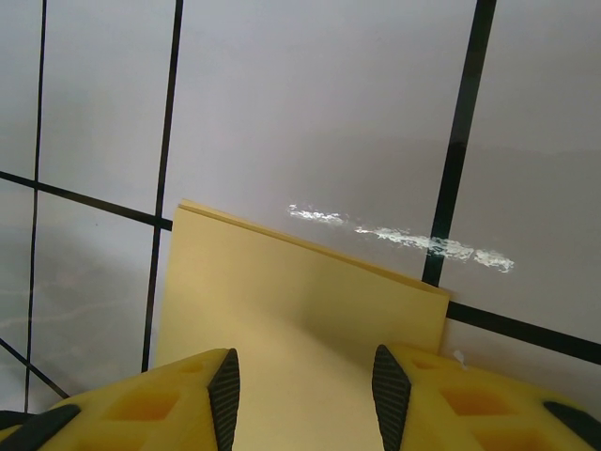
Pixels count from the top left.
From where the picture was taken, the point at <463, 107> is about 81 millimetres away.
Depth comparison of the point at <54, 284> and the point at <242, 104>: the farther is the point at <54, 284>.
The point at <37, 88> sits 184 millimetres from the camera.
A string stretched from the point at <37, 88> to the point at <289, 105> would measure 156 millimetres.
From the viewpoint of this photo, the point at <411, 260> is 88 millimetres away.
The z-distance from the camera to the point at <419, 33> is 85 millimetres.
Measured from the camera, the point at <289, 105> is 105 millimetres away.
